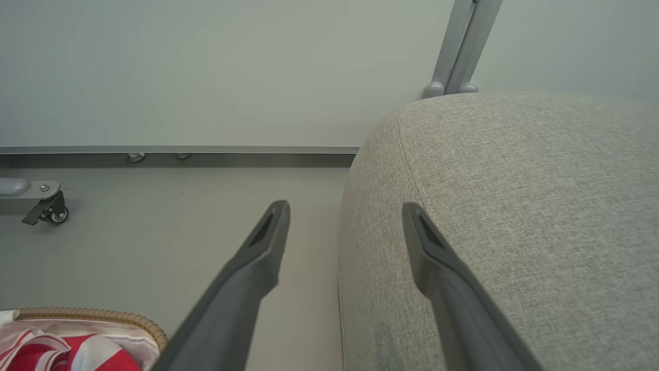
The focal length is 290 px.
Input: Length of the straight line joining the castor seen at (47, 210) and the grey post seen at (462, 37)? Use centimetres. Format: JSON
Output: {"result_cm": 84.0}
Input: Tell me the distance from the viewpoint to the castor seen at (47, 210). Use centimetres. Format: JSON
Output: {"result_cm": 52.4}
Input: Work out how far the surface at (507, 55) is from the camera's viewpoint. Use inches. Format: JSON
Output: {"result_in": 20.5}
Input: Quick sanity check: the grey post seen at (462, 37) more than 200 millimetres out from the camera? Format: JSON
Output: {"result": true}
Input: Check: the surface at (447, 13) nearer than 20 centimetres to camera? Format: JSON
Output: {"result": false}
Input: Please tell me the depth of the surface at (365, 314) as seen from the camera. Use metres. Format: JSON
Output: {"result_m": 0.209}
